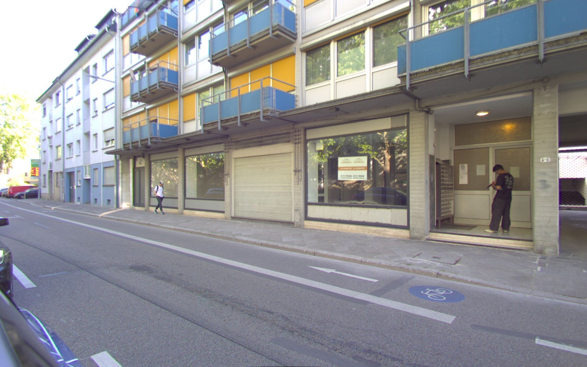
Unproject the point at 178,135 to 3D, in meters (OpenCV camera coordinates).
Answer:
(-5.10, -2.09, 14.07)

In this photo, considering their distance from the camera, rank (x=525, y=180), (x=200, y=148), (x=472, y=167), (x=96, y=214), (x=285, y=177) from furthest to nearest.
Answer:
(x=96, y=214) > (x=200, y=148) > (x=285, y=177) > (x=472, y=167) > (x=525, y=180)

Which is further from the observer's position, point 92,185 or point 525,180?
point 92,185

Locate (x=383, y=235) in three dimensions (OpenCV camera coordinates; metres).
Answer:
(2.65, 1.45, 8.53)

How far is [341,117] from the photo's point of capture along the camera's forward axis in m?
9.41

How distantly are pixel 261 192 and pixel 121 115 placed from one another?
1485cm

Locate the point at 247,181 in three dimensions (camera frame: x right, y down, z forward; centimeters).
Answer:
(-169, -3, 1244)

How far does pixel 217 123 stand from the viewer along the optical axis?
1139 centimetres

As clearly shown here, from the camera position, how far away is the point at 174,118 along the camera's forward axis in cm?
1639

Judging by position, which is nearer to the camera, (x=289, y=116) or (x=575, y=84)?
(x=575, y=84)

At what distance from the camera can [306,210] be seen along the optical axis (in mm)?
10371

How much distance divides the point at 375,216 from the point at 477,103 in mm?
3730

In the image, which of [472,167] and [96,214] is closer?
[472,167]

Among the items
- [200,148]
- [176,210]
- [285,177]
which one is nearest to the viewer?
[285,177]

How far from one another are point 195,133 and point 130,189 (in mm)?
11218

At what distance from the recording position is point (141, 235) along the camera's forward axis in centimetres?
1034

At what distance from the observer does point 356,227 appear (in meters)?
9.12

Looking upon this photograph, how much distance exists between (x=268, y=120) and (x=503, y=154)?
698cm

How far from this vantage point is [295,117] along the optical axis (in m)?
9.71

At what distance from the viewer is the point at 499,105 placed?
750 centimetres

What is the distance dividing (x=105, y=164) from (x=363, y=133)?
21.6 m

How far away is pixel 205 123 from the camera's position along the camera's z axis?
11.9 metres

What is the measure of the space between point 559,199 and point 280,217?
7.75 metres
